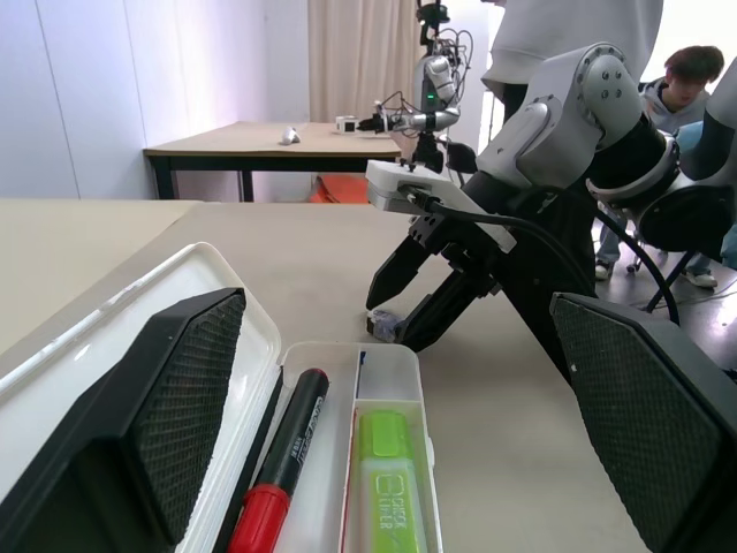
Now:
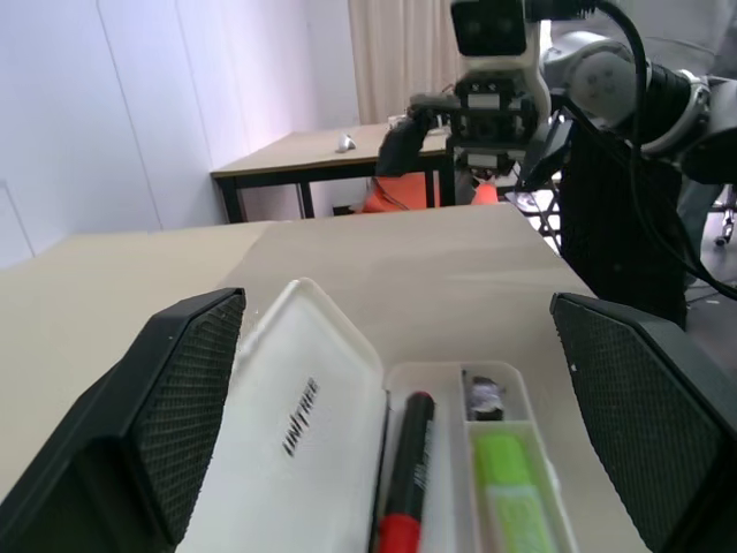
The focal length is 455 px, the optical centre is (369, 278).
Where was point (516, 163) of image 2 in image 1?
moved
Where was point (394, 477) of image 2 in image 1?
[269, 447]
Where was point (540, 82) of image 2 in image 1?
moved
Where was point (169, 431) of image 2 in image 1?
on the gripper
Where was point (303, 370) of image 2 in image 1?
hidden
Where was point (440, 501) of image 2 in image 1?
[318, 476]
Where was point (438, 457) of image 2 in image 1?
[323, 433]
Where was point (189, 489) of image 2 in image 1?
on the gripper
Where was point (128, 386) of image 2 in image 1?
on the gripper
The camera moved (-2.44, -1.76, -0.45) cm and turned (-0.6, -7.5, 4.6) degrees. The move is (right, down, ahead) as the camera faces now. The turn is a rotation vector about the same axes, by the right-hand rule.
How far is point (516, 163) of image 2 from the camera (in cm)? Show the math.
Match in image 1: it moved, so can't triangulate
Depth by eye ~ 30.0 cm
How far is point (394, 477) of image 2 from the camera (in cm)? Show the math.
Match in image 1: (269, 447)
Lens distortion: small
Corrected for the turn = (269, 447) rotated by (0.6, 7.5, -4.6) degrees = (344, 444)
Shift in x = 344 - 394 = -50 px
Pixels from centre = 344 - 369 = -25 px
Depth = (focal length * move right - pixels from centre * move ahead) / shift = (455 * (-2.44) - (-25) * (-0.45)) / (-50) = (-1110.2 - 11.25) / (-50) = -1121.45 / (-50) = 22.4 cm
